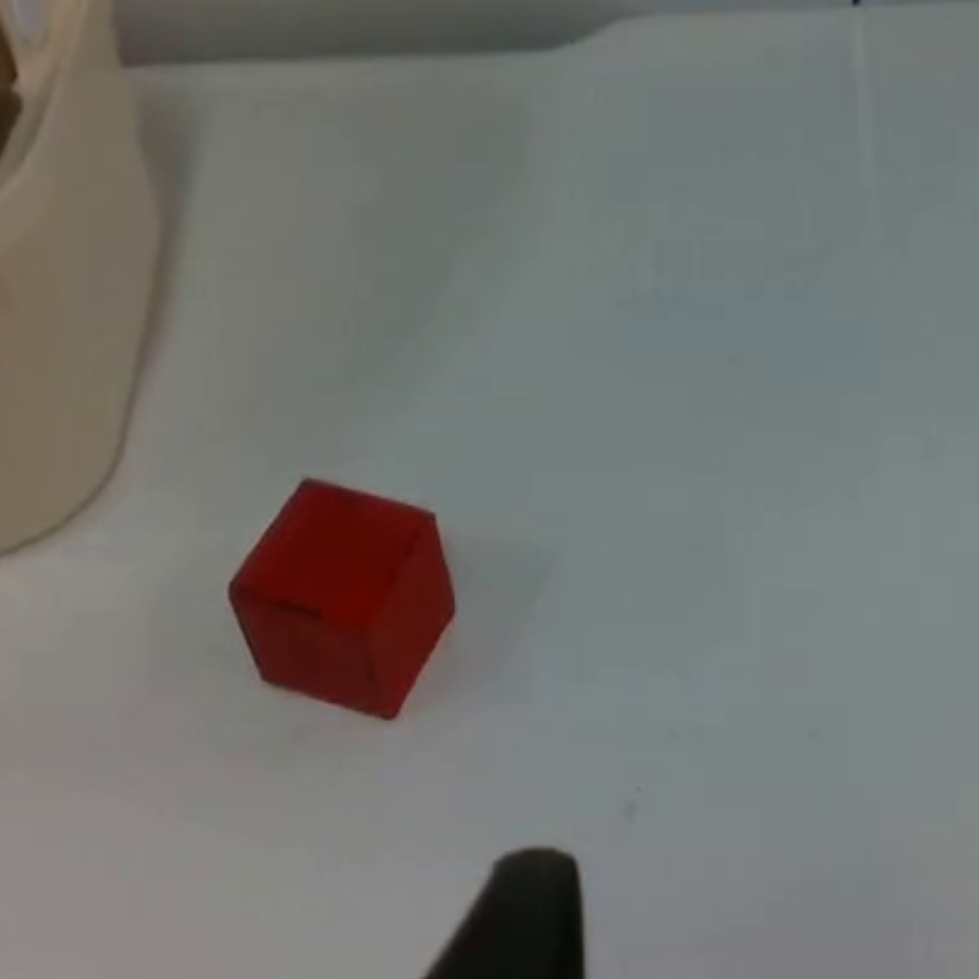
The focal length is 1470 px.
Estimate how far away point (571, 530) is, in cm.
50.0
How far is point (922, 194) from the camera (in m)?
0.611
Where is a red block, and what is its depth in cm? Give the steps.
Pixel: (344, 595)
Endpoints: (244, 563), (445, 628)
Size in the image = √((445 - 244)² + (628 - 563)²) = 211 px
Real size ≈ 6.6 cm
Distance from the camera = focal length × real size / size in the image = 1470 × 6.6 / 211 = 46.0 cm
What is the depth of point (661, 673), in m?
0.459
